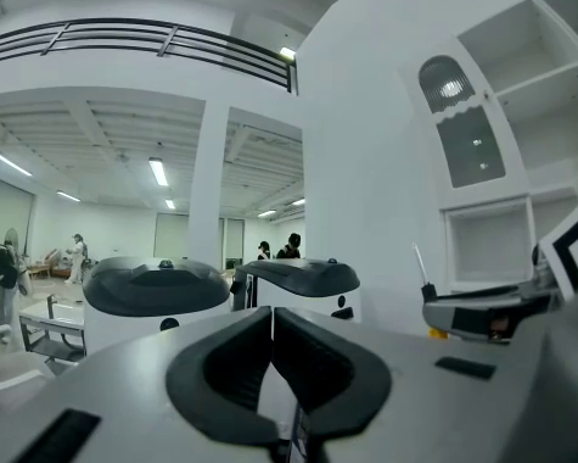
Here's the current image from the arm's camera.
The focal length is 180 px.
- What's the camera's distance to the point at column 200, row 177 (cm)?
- Around 123.6 cm
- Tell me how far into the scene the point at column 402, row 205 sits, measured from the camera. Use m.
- Around 0.921 m
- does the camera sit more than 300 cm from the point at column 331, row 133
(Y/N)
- N
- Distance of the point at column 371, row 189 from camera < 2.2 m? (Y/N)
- Y
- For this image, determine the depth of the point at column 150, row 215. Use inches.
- Around 175.9 in
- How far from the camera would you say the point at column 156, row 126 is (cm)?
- Around 177.9 cm
